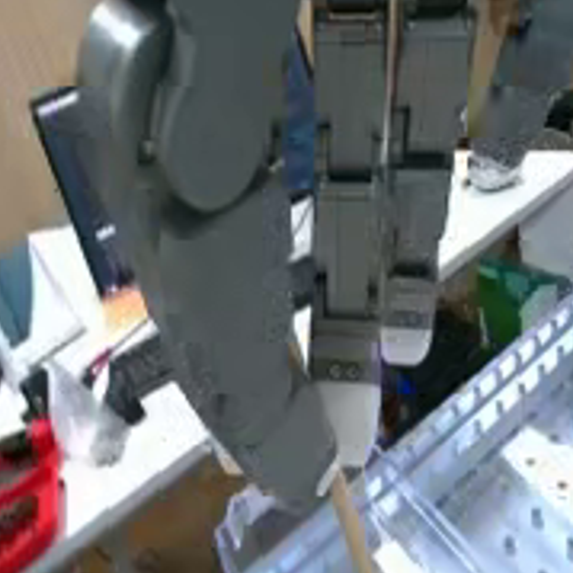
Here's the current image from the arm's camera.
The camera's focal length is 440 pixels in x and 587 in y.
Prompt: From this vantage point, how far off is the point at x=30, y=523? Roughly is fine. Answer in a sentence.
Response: It's about 57 centimeters away.

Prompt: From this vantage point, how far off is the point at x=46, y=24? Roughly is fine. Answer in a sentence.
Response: It's about 223 centimeters away.

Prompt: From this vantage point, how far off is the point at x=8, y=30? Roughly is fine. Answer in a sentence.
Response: It's about 218 centimeters away.

